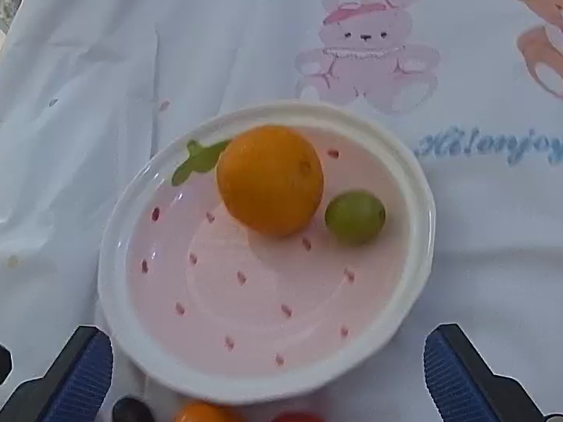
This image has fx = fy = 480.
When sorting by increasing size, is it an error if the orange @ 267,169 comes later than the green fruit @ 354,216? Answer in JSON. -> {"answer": "no"}
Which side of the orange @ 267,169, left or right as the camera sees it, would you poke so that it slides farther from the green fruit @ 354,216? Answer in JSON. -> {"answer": "right"}
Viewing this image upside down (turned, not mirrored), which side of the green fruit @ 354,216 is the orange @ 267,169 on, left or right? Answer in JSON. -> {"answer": "right"}
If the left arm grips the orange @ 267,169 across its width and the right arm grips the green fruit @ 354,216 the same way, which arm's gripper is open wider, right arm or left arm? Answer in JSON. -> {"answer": "left arm"}
